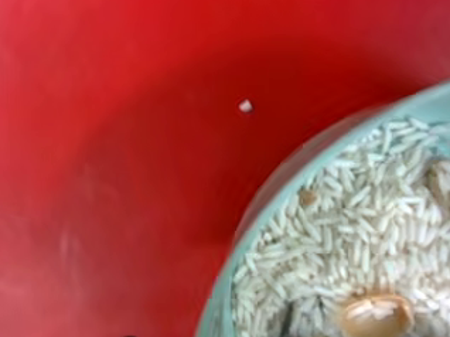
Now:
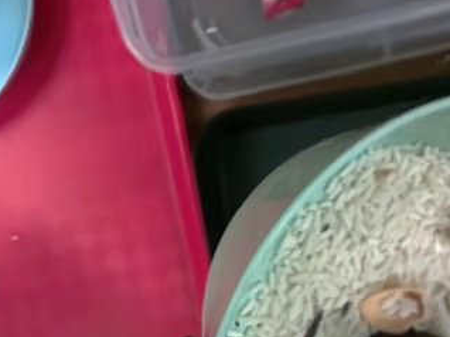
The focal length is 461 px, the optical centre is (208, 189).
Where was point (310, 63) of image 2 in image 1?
out of view
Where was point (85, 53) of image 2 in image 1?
out of view
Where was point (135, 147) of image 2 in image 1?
out of view
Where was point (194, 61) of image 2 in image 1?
out of view
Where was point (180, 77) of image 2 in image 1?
out of view
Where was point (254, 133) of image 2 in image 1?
out of view
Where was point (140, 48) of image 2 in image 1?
out of view
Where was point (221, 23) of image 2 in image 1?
out of view
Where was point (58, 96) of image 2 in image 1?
out of view
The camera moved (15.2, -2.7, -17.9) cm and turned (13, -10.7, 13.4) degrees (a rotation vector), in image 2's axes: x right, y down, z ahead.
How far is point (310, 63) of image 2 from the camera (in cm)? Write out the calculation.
In image 1: out of view, so can't triangulate
Depth by eye ≈ 26.3 cm
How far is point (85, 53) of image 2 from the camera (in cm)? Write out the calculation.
In image 1: out of view, so can't triangulate
Depth by eye ≈ 27.9 cm
